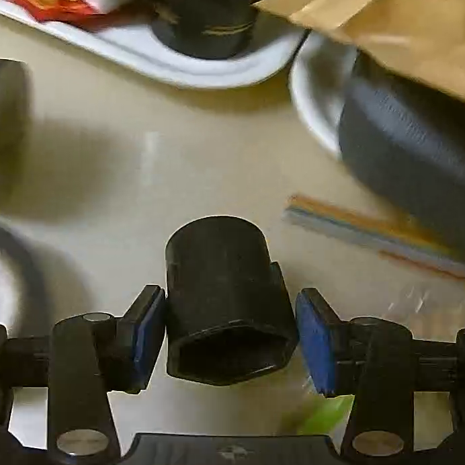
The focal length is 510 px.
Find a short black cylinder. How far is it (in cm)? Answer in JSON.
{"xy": [228, 304], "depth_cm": 11.2}
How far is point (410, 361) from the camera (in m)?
0.077
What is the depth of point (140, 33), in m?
0.282
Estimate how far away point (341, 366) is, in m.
0.087
